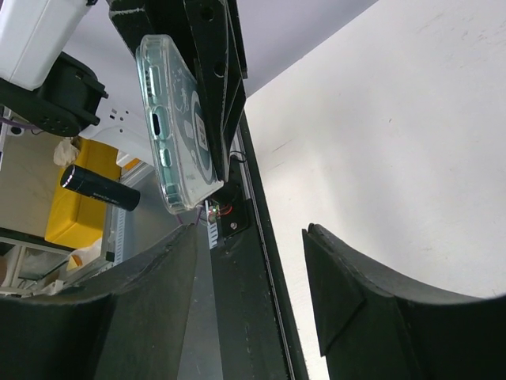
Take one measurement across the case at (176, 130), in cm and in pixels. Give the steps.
Real size: about 7.7 cm
Edge pixels: (152, 34), (196, 205)
Size in the image = sqrt((196 - 152)^2 + (205 - 34)^2) = 177 px
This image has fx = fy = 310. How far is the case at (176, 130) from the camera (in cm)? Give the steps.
Depth = focal length * real size / size in the image = 310 * 7.7 / 177 = 13.5 cm
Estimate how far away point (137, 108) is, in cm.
82.5
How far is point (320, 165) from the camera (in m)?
0.575
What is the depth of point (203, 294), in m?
0.631
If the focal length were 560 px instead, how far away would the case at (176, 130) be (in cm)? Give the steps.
Depth = focal length * real size / size in the image = 560 * 7.7 / 177 = 24.4 cm
